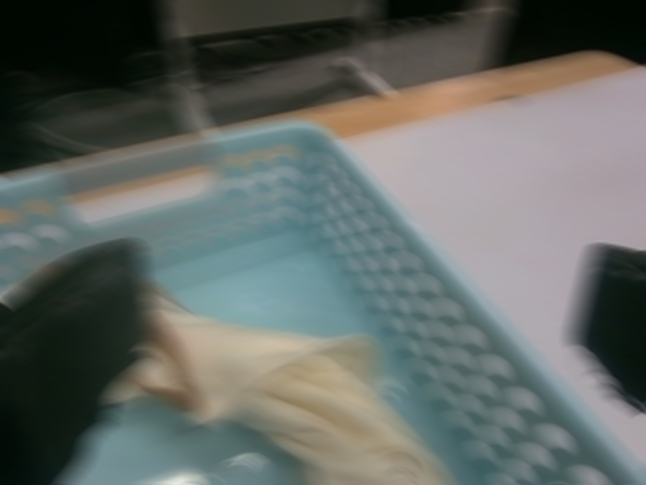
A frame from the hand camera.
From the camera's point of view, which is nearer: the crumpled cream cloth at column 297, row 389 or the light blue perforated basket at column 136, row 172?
The crumpled cream cloth.
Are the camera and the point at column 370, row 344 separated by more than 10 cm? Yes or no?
Yes.
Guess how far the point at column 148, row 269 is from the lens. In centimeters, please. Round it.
28 cm.
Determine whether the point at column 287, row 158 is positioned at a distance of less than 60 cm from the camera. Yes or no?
Yes.
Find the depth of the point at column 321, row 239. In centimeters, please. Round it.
29 cm.
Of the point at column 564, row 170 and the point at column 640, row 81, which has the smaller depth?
The point at column 564, row 170.
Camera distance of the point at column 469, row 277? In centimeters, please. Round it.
29 cm.
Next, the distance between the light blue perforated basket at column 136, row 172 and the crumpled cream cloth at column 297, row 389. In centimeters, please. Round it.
14 cm.
